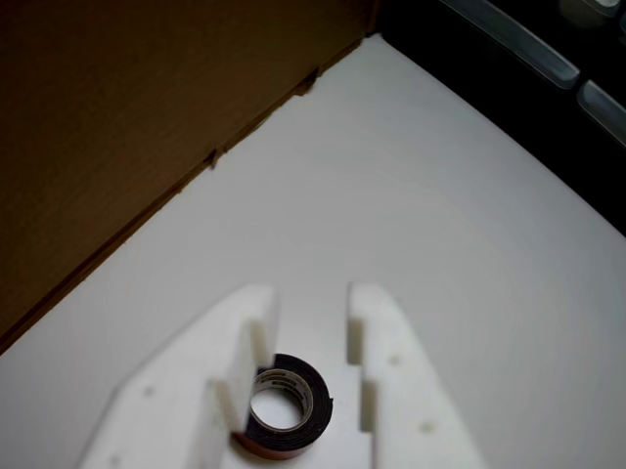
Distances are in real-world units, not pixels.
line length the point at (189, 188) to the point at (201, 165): 0.031 m
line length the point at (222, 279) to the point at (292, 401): 0.130 m
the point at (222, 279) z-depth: 0.243 m
